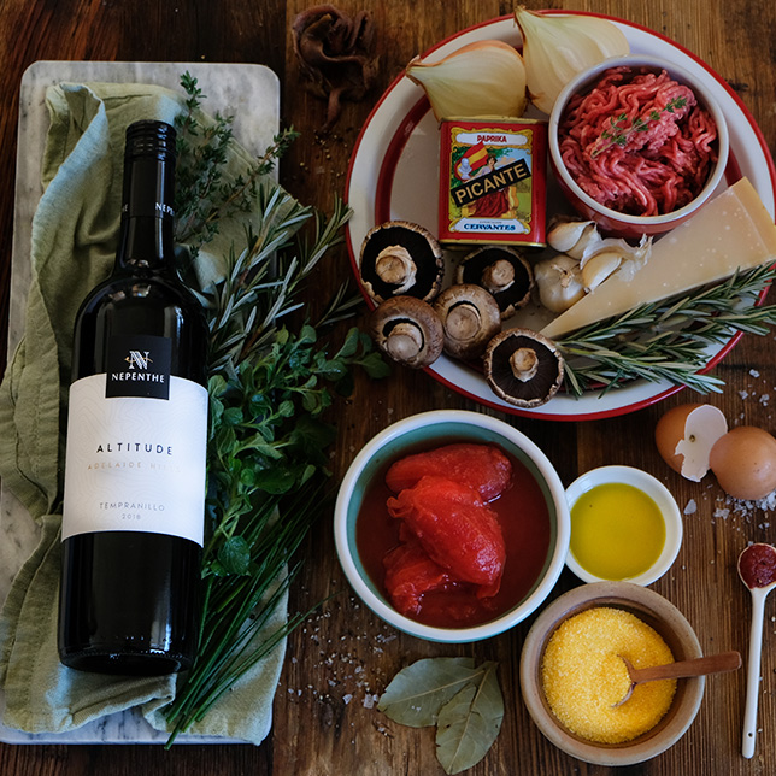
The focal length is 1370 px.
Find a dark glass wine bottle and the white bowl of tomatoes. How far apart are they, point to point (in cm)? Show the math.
Dark glass wine bottle: at (136, 444), depth ≈ 71.1 cm
White bowl of tomatoes: at (452, 525), depth ≈ 76.6 cm
Offset across the image ≈ 17.4 cm
Depth offset = 76.6 − 71.1 = 5.5 cm
Total distance = √(offset across the image² + depth offset²) = √(17.4² + 5.5²) = 18.2 cm
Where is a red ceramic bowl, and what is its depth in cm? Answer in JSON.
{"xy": [607, 213], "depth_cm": 77.4}
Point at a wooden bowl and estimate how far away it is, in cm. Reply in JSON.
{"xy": [648, 616], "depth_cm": 80.7}
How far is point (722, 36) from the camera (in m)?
0.869
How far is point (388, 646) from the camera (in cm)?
82.5
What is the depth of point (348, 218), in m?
0.812
